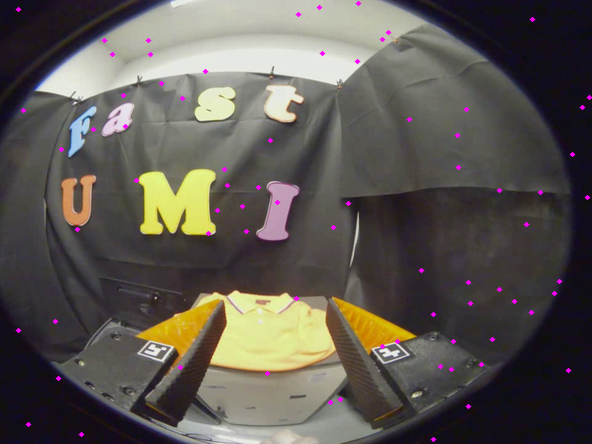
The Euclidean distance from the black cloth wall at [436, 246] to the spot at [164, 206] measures 39 inches.
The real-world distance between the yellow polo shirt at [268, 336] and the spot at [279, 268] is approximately 23 inches.
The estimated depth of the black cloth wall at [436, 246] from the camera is 18 inches.
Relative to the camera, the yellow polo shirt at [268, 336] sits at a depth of 12 inches.
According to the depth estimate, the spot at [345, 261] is 33 inches from the camera.
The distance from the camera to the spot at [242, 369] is 9 inches.
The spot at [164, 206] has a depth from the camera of 28 inches.
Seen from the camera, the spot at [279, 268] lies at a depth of 35 inches.
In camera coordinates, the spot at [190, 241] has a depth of 30 inches.
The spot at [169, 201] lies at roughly 28 inches from the camera.
